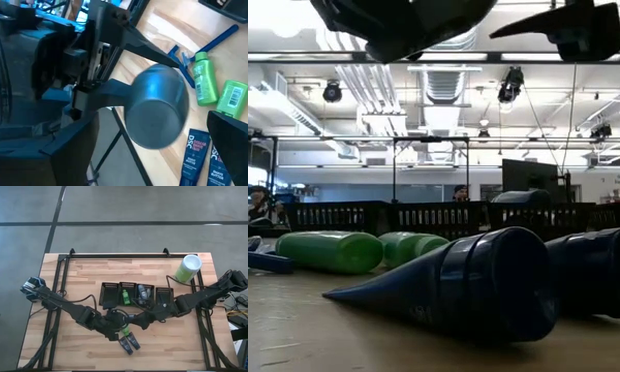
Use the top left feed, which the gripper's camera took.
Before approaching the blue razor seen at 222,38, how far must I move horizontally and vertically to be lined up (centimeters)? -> Right by 13.6 cm / up by 4.2 cm
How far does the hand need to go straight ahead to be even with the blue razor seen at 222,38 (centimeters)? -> Approximately 22.5 cm
